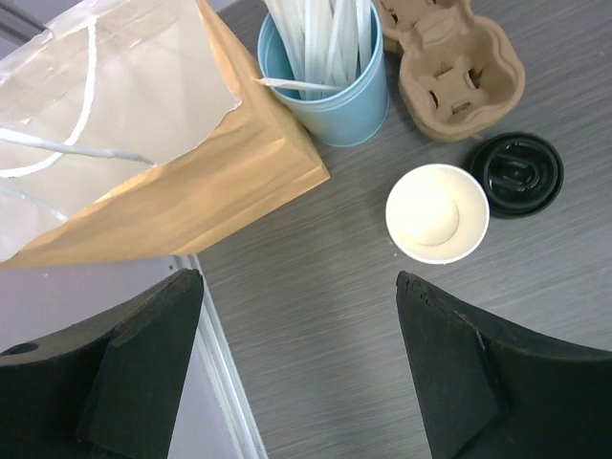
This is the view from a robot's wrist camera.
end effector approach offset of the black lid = 20.5 cm
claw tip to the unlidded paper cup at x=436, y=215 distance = 23.5 cm
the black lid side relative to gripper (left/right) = right
